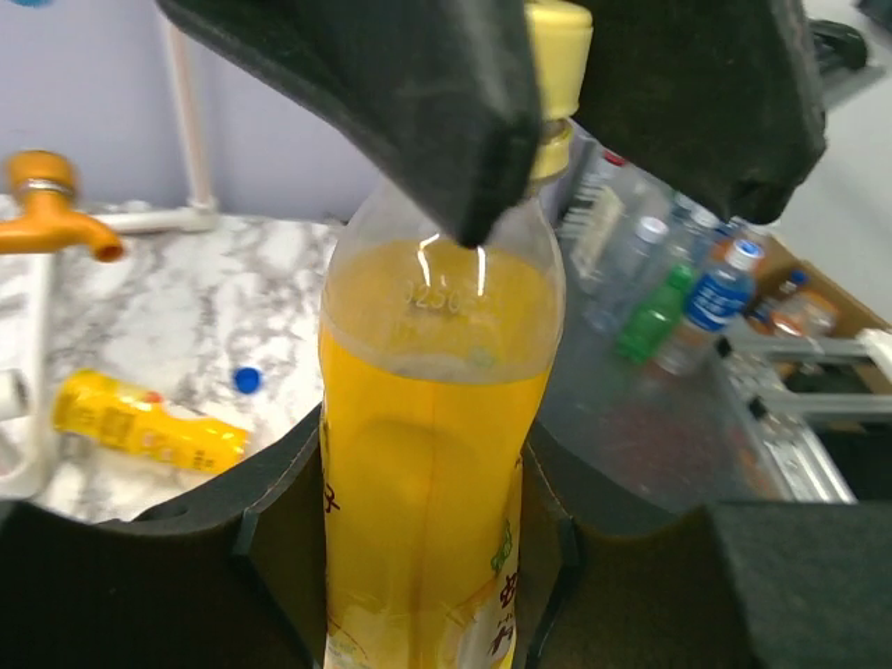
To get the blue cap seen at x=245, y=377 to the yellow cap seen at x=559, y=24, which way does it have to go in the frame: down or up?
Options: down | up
up
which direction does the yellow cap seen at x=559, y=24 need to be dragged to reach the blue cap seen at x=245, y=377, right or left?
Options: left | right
left
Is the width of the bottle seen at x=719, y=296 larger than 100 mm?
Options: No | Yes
No
